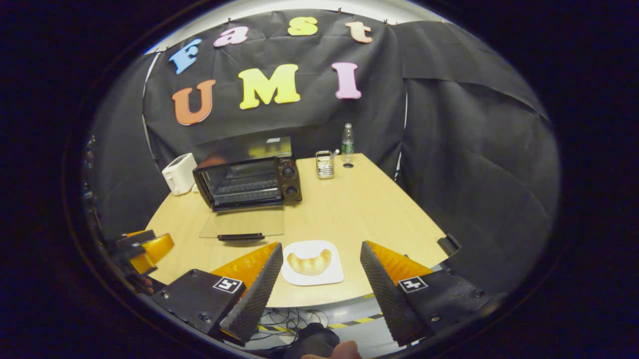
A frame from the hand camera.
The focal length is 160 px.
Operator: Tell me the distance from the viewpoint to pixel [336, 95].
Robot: 0.834 m.
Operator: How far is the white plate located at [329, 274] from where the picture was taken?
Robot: 0.295 m.
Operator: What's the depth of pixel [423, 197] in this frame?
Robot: 0.967 m.
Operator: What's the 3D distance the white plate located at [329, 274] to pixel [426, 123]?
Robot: 1.075 m.
